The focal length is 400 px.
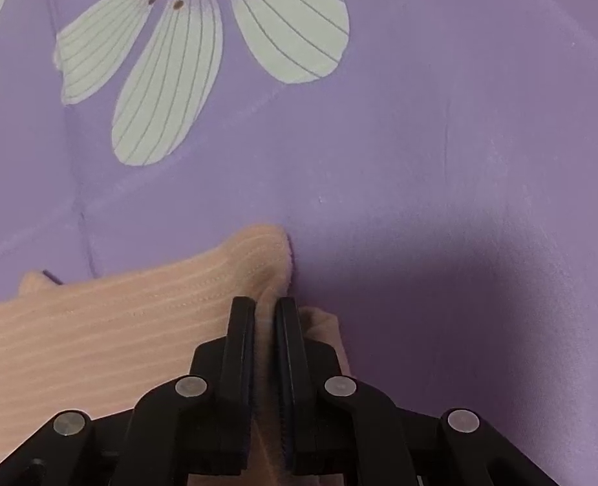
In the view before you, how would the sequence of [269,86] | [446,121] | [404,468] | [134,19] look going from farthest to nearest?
[134,19] → [269,86] → [446,121] → [404,468]

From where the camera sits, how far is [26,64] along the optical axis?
0.651ft

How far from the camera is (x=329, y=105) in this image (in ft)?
0.46

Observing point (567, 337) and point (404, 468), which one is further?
point (567, 337)

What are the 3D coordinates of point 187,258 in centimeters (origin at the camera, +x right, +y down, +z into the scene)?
(-3.8, 0.6, 13.5)

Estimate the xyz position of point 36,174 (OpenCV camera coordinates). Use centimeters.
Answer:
(-13.3, -3.3, 16.9)

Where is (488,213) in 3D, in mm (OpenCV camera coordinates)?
(59, -8, 114)

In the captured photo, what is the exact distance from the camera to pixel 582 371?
0.09 m

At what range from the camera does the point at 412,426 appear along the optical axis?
7.6 centimetres

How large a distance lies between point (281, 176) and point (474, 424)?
0.10m

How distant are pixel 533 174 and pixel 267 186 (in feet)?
0.30

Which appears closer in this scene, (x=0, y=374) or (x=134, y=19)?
(x=0, y=374)

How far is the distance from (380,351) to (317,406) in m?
0.04

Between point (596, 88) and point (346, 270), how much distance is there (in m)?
0.13

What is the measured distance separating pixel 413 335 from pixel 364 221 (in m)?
0.04

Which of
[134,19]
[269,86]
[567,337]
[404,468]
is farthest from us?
[134,19]

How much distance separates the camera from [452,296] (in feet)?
0.36

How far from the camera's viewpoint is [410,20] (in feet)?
0.47

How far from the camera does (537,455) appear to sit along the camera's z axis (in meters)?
0.09

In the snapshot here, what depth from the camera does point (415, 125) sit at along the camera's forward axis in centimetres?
12.9

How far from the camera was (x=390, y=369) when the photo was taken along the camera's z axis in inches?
4.28

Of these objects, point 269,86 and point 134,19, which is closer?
point 269,86
